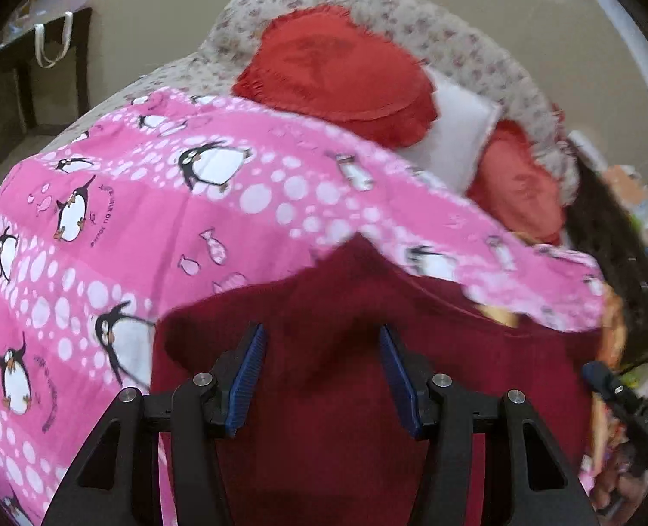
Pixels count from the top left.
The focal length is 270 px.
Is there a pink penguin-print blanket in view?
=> yes
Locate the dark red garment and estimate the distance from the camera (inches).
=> (351, 372), 5 inches
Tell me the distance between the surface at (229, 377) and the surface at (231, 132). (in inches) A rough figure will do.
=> 8 inches
